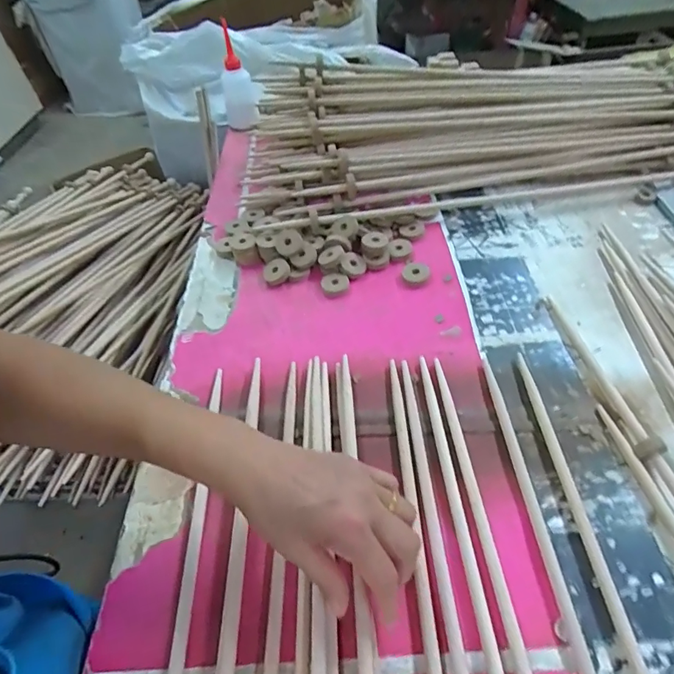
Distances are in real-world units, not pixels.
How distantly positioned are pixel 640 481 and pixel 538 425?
91 millimetres

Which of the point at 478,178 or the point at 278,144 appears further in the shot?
the point at 278,144

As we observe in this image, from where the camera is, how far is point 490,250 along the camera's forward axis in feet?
2.02

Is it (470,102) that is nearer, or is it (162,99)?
(470,102)

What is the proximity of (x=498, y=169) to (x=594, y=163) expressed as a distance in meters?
0.14

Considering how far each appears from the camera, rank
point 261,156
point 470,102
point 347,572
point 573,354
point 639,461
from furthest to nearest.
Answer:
point 261,156, point 470,102, point 573,354, point 639,461, point 347,572

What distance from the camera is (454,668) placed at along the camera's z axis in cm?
32.3

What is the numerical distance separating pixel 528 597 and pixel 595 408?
197mm

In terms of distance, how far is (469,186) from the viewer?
0.67 m

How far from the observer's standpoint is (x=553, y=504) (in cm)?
39.4

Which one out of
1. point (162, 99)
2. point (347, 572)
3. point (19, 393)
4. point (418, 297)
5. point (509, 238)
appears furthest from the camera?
point (162, 99)

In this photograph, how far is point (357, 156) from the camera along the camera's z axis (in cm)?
64.8

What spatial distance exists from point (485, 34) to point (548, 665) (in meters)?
2.54

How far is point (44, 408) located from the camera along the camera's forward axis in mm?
310

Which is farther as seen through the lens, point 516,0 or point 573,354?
point 516,0

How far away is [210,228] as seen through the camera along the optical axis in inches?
26.65

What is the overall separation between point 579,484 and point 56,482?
0.64 metres

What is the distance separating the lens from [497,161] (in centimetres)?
68.3

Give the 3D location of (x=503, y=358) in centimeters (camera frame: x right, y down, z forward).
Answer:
(17.9, 2.3, 49.8)

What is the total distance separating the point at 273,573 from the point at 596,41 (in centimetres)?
237.0

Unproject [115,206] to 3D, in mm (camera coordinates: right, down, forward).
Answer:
(-453, -267, 944)

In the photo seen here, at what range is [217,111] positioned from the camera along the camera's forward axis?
92.4cm

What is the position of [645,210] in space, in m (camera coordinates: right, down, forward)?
(0.431, -0.177, 0.646)
